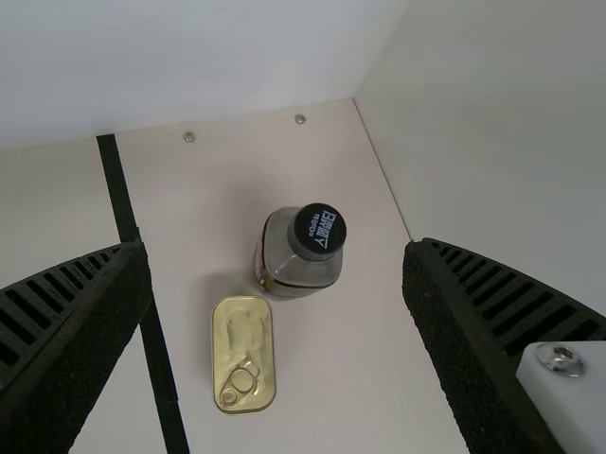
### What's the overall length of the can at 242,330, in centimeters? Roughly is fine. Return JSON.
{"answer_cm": 10}

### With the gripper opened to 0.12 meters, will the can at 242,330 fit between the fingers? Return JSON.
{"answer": true}

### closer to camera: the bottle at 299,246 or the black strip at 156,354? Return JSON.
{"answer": "bottle"}

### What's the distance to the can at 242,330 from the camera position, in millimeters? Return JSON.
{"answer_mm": 337}

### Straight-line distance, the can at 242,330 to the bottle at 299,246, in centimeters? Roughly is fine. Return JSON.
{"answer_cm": 13}

